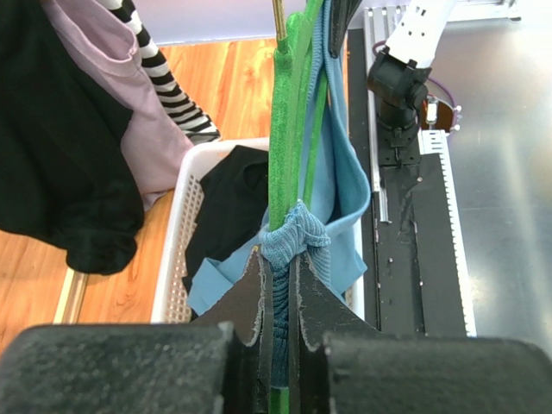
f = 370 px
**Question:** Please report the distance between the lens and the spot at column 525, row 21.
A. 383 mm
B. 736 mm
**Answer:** B

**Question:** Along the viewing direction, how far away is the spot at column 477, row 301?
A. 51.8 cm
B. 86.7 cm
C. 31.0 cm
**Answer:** A

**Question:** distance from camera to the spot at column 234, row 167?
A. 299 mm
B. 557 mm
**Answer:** B

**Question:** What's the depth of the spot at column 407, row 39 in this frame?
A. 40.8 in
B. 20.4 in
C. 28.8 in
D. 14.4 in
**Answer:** B

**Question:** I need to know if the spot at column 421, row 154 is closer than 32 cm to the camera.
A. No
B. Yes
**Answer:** A

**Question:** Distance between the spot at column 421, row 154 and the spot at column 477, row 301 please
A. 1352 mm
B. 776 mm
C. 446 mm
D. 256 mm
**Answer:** D

